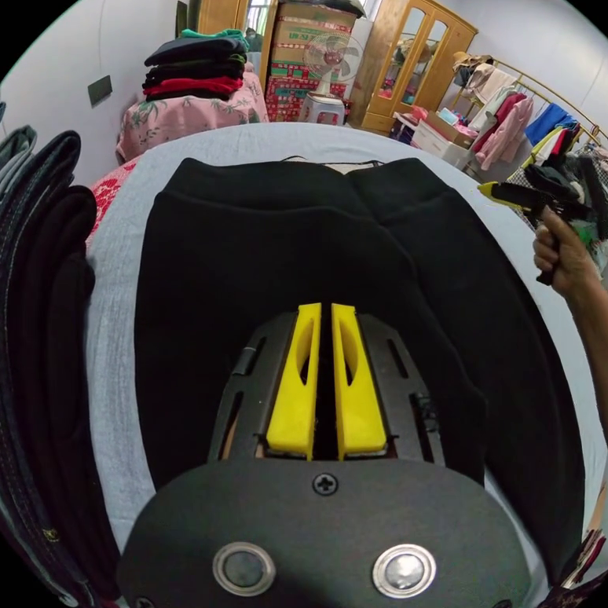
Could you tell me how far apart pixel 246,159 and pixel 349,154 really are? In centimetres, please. 17.6 cm.
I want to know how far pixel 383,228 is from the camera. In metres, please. 0.244 m.
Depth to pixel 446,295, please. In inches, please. 8.4 in.
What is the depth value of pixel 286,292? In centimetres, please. 18.8 cm.
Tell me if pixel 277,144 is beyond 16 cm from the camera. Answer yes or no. Yes.
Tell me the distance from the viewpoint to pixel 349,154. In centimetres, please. 33.4 cm.
